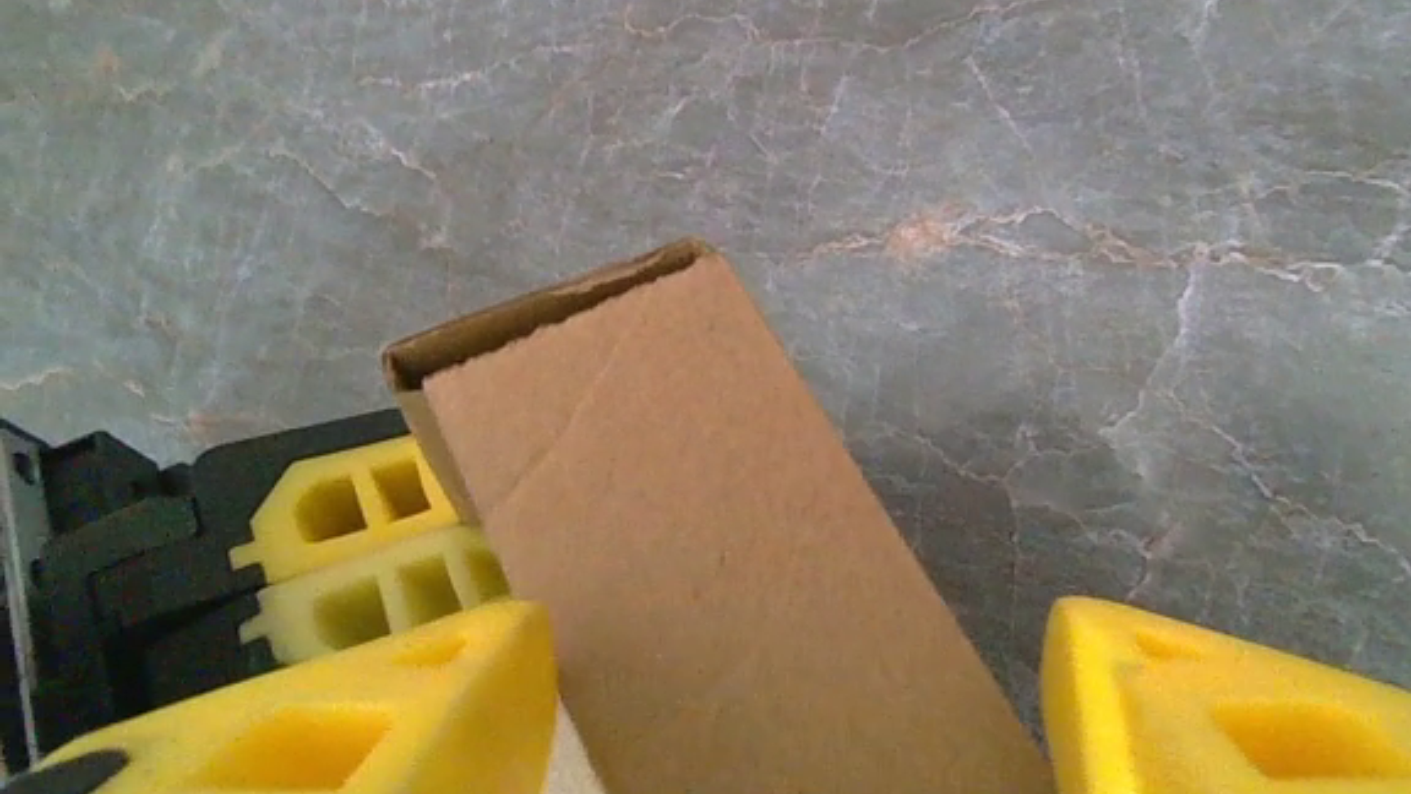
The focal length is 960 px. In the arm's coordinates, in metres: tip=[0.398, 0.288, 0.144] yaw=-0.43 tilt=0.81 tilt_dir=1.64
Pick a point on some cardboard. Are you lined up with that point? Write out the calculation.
Cardboard: at (787, 709)
Spot straight below the gripper: (809, 640)
Offset right in the picture ≈ -0.002 m
Offset up in the picture ≈ -0.007 m
Picture right, in the arm's axes = (cos(yaw), sin(yaw)) = (cos(-0.43), sin(-0.43)) = (0.909, -0.417)
Picture up, in the arm's axes = (-sin(yaw), cos(yaw)) = (0.417, 0.909)
Move = offset right × picture right + offset up × picture up = -0.002 × (0.909, -0.417) + (-0.007) × (0.417, 0.909) = (-0.005, -0.006) m
Target = tip + move = (0.398, 0.288) + (-0.005, -0.006) = (0.393, 0.282) m
Distance to move = √((-0.005)² + (-0.006)²) = 0.008 m
Lined up (within 0.02 m)? 0.008 < 0.02, so yes
